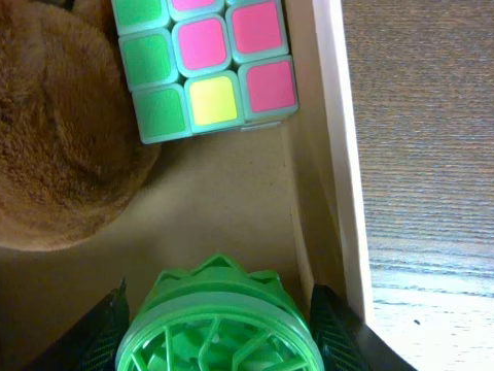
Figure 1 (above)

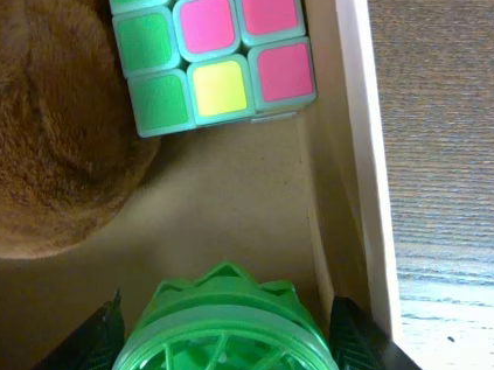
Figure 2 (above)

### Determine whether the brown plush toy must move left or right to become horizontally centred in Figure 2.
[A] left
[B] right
[B]

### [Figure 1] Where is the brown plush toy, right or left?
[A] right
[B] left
[B]

